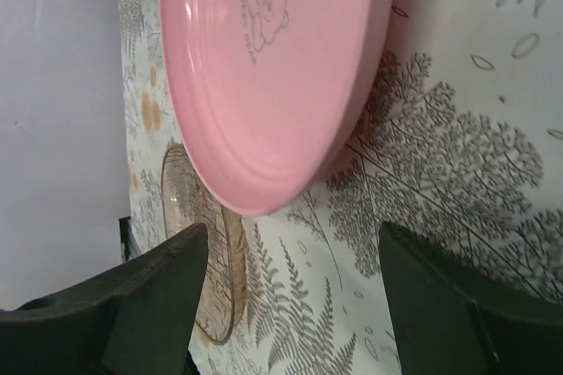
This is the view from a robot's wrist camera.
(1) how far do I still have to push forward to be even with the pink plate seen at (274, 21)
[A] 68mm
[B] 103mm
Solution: B
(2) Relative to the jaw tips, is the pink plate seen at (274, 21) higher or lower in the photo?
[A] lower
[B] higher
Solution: B
